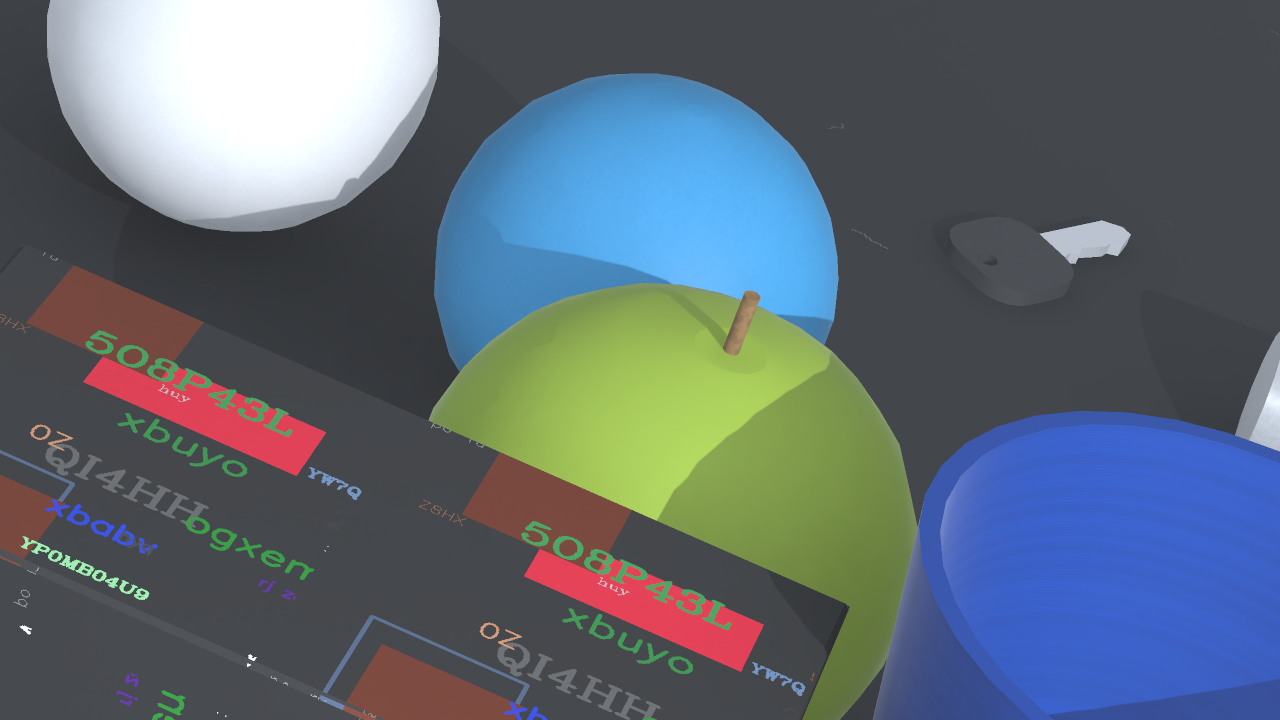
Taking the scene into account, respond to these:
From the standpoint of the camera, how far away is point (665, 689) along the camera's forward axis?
1.994ft

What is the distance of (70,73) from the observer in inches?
30.10

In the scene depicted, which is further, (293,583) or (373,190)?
(373,190)

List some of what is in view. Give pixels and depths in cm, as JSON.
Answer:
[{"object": "key", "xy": [1026, 256], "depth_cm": 86.1}]

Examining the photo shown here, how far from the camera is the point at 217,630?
58.9 cm

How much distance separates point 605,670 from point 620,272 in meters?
0.131

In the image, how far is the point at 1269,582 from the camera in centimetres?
66.5

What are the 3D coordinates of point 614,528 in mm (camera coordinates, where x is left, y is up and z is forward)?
(4, -23, 633)

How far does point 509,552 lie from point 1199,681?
11.4cm

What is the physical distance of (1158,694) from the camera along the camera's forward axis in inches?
26.61

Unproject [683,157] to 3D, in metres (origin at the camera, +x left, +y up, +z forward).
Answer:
(-0.007, 0.032, 0.732)

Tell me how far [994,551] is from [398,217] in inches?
7.57

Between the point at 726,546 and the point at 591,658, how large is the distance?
5.7cm

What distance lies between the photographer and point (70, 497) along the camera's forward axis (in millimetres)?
602

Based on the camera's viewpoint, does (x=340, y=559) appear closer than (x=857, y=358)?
Yes

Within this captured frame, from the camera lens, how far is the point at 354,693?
58.8 centimetres

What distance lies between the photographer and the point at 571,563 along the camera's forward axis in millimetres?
624

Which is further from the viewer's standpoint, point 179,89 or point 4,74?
point 4,74
